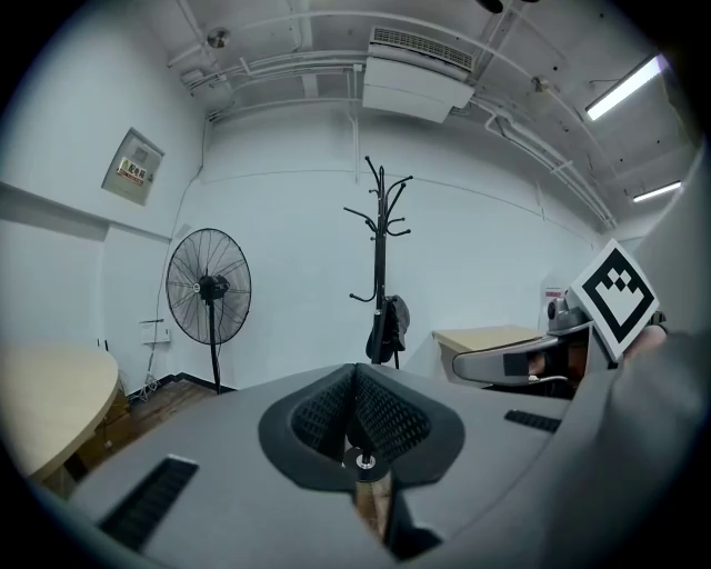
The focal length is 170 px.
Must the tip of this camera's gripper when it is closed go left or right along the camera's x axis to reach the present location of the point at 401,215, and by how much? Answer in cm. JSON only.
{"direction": "right", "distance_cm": 42.7}

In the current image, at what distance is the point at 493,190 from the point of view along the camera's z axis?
5.100ft

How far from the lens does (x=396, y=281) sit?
1.423 m

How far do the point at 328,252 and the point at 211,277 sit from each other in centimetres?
92.1

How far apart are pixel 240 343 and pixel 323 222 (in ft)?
4.375

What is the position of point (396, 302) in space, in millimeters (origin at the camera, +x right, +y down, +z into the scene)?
(204, 110, 803)

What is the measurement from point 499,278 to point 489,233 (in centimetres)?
49.4

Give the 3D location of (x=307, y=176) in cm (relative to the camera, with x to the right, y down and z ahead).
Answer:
(-44.8, -99.6, 143.0)

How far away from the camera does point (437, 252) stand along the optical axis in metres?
1.459

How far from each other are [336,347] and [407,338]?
24.43 inches

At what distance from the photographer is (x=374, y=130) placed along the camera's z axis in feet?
4.918

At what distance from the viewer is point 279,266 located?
137.4 cm

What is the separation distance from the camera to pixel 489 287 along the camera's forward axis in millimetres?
1474

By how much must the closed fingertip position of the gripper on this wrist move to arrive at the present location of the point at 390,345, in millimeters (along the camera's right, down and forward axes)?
(169, 263, 674)

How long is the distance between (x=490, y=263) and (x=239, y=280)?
7.620 feet

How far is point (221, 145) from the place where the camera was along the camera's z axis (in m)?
1.376

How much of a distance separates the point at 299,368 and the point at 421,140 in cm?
268.7

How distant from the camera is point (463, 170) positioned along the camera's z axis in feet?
5.051

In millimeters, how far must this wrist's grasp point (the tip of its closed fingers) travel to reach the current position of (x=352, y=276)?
1301

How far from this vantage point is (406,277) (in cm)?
143.0

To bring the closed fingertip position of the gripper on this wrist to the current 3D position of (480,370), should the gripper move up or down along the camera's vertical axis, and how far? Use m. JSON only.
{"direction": "down", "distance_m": 0.027}

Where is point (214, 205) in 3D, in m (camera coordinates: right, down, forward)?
(-1.426, -0.774, 1.354)
